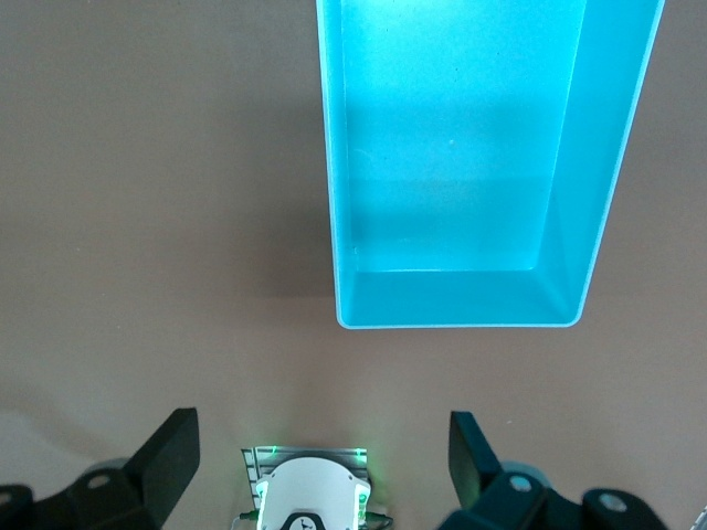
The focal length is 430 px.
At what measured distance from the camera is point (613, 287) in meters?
0.511

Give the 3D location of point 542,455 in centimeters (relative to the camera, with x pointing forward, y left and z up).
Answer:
(65.4, -28.8, -29.1)

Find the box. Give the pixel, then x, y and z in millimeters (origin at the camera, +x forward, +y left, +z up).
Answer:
[458, 320], at (426, -102, -54)

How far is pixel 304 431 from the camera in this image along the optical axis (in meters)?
0.644

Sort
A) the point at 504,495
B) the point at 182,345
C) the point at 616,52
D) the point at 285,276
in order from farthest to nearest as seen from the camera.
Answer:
the point at 182,345, the point at 285,276, the point at 616,52, the point at 504,495

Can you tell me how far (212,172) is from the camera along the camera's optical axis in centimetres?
46.0

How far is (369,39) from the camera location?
1.295 feet

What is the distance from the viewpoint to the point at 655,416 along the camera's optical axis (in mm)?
609

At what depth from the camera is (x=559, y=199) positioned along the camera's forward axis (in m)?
0.436

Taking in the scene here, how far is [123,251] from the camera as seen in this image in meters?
0.508

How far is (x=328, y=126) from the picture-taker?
1.116ft

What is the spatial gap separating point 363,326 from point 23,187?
16.17 inches

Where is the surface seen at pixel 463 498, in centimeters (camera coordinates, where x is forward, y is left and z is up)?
(12.7, -3.2, -6.9)

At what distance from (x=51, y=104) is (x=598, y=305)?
0.652 m

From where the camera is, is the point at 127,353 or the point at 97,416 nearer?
the point at 127,353

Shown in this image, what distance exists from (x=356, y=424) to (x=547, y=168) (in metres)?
0.436

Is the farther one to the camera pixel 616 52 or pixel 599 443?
pixel 599 443

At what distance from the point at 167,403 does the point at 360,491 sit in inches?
13.23
